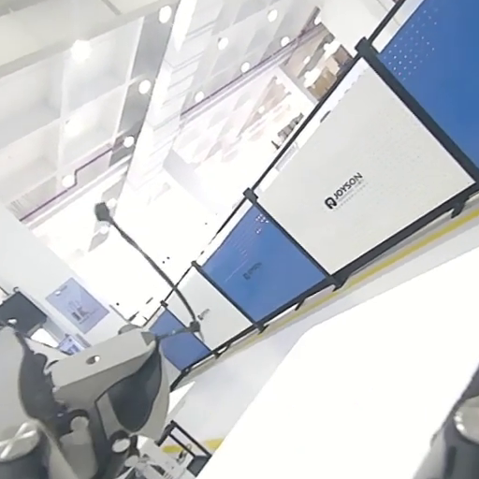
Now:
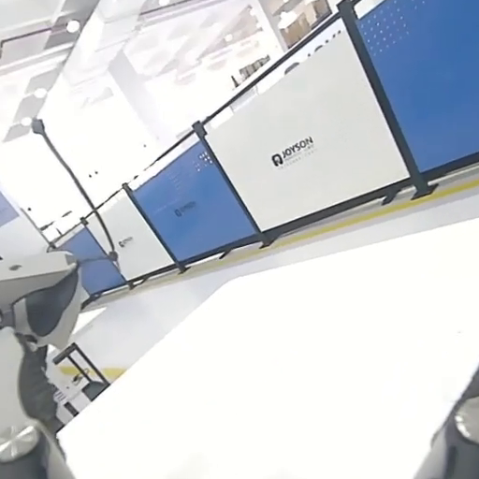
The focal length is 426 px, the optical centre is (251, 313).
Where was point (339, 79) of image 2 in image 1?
[374, 112]
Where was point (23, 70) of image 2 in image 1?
[95, 188]
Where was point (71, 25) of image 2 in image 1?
[127, 141]
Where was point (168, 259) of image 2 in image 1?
[246, 322]
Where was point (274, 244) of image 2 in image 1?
[347, 284]
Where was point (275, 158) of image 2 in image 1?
[328, 201]
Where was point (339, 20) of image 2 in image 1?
[360, 60]
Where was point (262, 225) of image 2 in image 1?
[330, 269]
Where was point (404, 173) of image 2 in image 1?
[468, 181]
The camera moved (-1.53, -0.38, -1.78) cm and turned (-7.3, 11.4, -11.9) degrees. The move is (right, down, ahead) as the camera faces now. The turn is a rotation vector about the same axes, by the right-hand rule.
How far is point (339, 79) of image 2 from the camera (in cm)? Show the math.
In image 1: (374, 112)
Lens distortion: small
Without the rotation = (374, 112) rotated by (7.3, -11.4, 11.9) degrees = (336, 75)
Shift in y = 75 - 79 = -4 px, too small to triangulate
Estimated depth ≈ 230.0 cm
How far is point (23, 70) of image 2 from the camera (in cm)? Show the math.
In image 1: (95, 188)
Lens distortion: too large to triangulate
Estimated depth ≈ 630.5 cm
